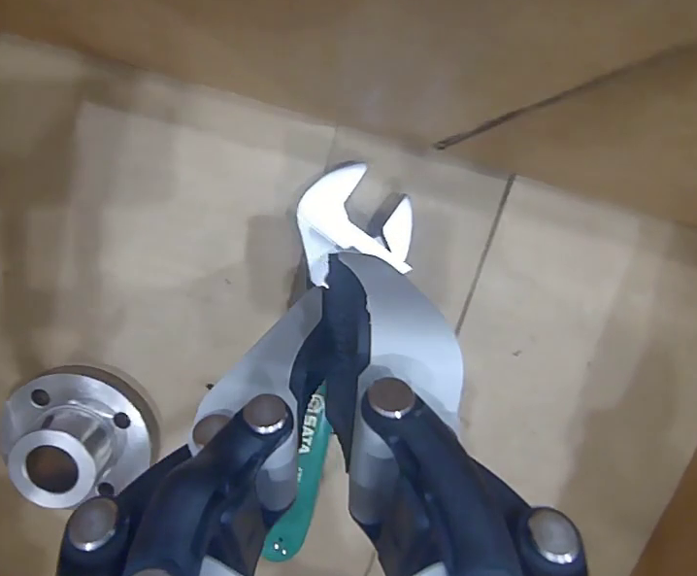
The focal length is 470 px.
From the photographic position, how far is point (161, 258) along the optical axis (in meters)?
0.18

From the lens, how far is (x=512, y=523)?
72 mm

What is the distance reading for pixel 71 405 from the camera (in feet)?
0.60

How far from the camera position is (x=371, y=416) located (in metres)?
0.09

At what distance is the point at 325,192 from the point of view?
0.556 feet

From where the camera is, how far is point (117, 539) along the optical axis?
67mm

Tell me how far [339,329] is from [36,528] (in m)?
0.19

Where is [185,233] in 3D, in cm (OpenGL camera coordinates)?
(-6.6, 2.1, -18.2)

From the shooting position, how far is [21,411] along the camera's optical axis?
182mm

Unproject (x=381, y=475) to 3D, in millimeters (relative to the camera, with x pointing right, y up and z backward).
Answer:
(6, -36, -88)

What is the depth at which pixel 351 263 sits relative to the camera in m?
0.12

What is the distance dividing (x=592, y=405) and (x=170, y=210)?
20.0cm

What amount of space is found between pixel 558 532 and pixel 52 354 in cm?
19.5

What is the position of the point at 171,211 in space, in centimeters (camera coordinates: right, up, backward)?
(-7.1, 3.0, -18.0)

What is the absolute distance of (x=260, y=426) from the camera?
8.3cm
